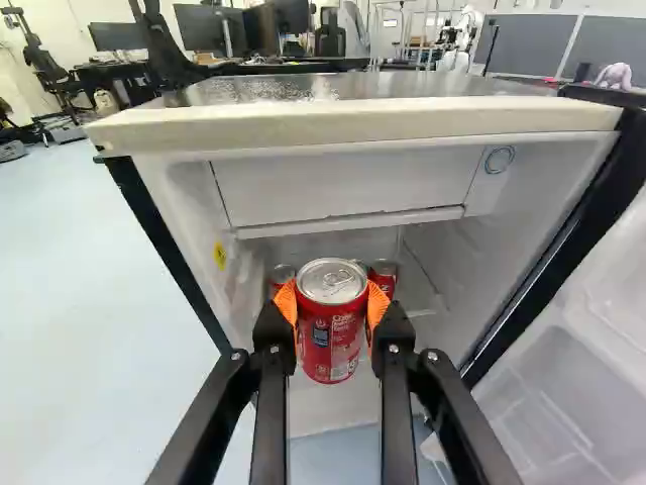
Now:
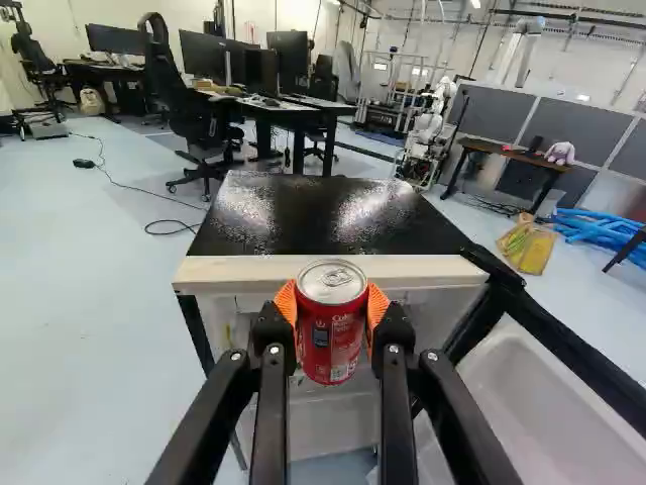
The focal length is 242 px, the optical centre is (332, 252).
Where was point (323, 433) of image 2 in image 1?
[364, 400]
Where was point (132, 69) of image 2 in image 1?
[138, 63]
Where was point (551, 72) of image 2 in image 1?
[586, 0]
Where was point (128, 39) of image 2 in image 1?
[129, 34]
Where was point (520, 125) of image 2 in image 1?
[561, 53]
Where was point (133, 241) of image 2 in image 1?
hidden
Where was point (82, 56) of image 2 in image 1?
[90, 59]
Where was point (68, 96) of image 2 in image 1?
[83, 101]
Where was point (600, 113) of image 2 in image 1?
out of view
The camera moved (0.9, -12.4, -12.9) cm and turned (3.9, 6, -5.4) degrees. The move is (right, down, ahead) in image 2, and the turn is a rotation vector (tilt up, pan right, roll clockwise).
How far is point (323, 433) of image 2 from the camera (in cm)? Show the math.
Match in image 1: (364, 400)
Lens distortion: small
With the camera's turn undone = (364, 400) rotated by (-3.9, -6, 5.4) degrees = (324, 424)
Disparity in y = 424 − 433 = -9 px, too small to triangulate
Depth ≈ 78.4 cm
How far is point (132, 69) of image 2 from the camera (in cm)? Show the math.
Match in image 1: (138, 63)
Lens distortion: too large to triangulate
Depth ≈ 341.1 cm
